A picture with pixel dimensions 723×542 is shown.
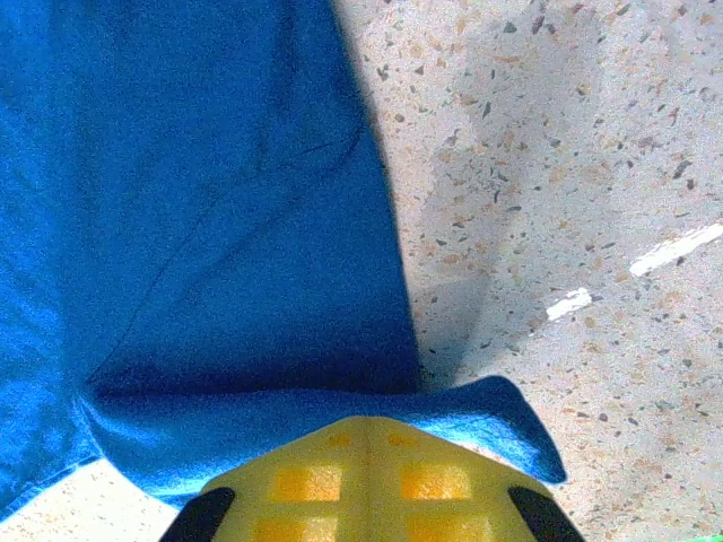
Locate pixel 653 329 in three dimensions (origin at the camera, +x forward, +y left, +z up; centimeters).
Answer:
(11.4, -7.5, -1.4)

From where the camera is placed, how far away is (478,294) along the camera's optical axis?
0.410 feet

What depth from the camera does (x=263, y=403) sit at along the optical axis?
0.461ft

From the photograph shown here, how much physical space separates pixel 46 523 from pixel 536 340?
1.048ft

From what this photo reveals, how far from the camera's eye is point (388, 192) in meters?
0.121

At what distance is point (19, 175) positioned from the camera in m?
0.152

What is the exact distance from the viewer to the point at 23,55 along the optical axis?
0.437ft

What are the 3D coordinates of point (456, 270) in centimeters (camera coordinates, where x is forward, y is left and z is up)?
(12.4, -2.6, 0.1)

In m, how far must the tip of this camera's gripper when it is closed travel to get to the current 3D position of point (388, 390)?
0.049

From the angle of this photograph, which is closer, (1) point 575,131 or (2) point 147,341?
(1) point 575,131

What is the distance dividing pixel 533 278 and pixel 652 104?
0.048m

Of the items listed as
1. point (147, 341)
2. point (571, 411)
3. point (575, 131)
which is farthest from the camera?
point (147, 341)

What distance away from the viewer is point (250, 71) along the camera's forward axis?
0.376 ft

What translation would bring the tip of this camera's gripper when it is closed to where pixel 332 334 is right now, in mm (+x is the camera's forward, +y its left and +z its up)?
(47, 11, 16)

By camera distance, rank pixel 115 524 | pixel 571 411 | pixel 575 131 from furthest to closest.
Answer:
pixel 115 524
pixel 571 411
pixel 575 131

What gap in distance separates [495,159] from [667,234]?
4.4 cm

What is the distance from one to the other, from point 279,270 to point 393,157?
4.9 cm

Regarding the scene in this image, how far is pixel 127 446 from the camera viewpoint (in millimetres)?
168

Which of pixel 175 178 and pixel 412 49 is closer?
pixel 412 49

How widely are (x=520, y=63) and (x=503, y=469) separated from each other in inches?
3.36

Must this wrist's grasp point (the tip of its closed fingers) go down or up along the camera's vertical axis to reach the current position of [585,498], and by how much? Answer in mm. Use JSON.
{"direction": "down", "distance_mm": 37}

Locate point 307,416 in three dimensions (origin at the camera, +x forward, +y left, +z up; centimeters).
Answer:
(13.1, 1.6, -4.2)

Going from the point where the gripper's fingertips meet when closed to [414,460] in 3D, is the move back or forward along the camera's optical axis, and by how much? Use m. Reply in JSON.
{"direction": "back", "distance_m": 0.021}

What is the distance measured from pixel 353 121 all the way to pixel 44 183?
0.368ft

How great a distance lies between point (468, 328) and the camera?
130 millimetres

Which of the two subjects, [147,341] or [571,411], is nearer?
[571,411]

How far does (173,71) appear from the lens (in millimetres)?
120
